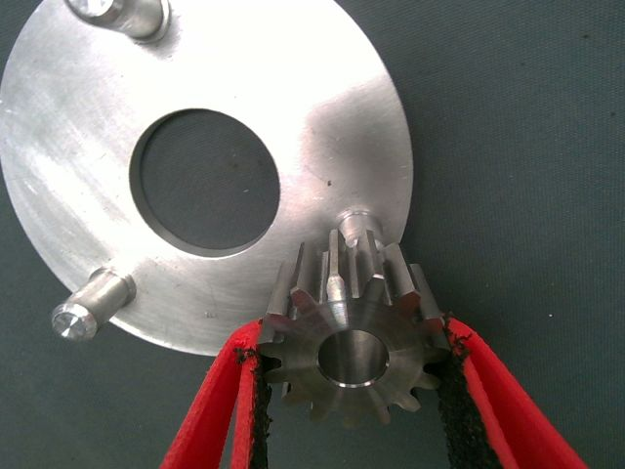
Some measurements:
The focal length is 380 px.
Which is closer: the planetary gear at <350, 333>, the point at <147, 71>? Return JSON.
Answer:
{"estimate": "planetary gear at <350, 333>"}
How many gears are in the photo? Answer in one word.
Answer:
One
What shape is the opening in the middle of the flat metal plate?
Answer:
Round, like a circle
Find the depth of the round silver disc at <322, 117>. Give it in mm. Return JSON.
Answer:
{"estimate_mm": 117}
dist the point at <283, 182> to the planetary gear at <350, 333>, in mm? Return JSON.
Answer:
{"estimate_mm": 60}
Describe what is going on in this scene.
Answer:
A gripper with red and black fingers is holding a toothed metal gear over a silver plate with upright pins. The gear is close to one of the pins, and everything is above a dark, plain surface.
Estimate the true distance between the point at <383, 149> and the round silver disc at <322, 117>. Give it in mm. Return JSON.
Answer:
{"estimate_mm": 22}
